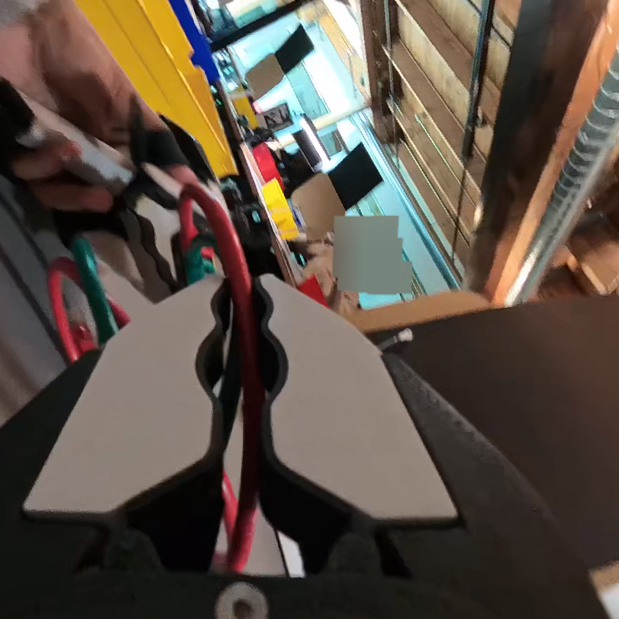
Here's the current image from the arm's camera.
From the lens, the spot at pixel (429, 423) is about 8.5 cm away.
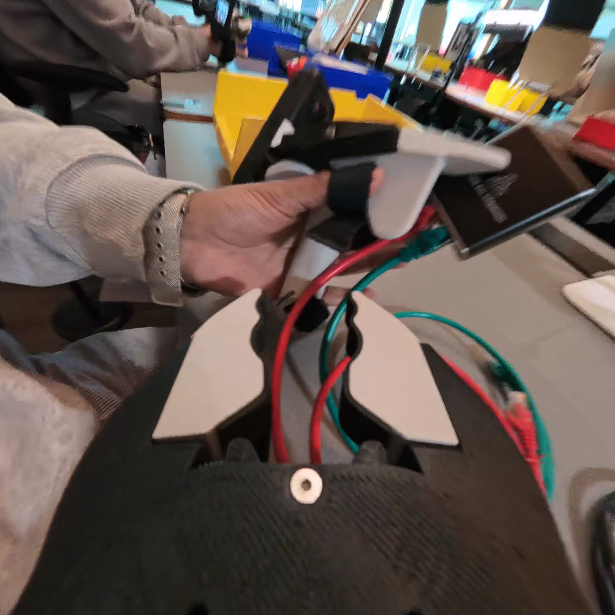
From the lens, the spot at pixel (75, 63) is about 68.6 cm away.
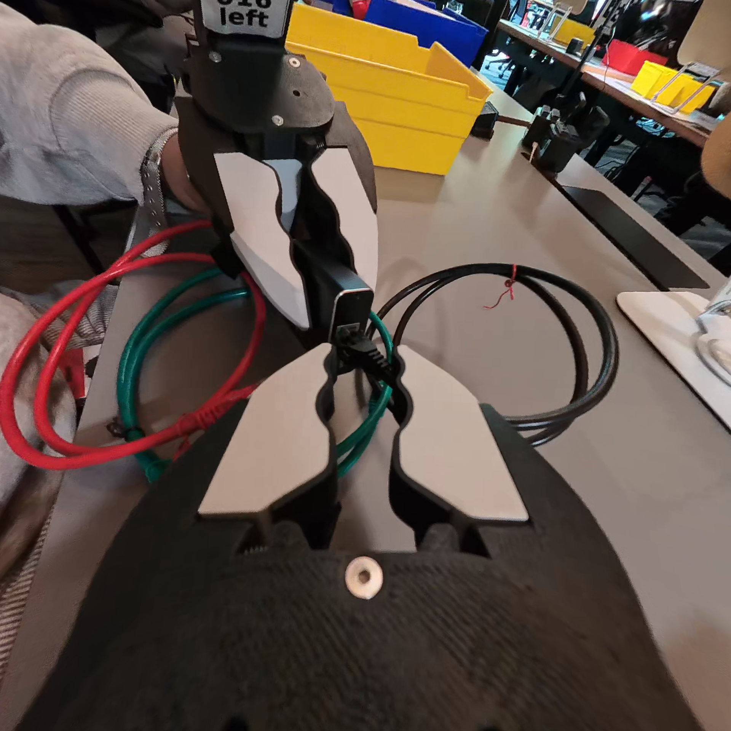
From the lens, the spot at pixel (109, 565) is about 5.5 cm away.
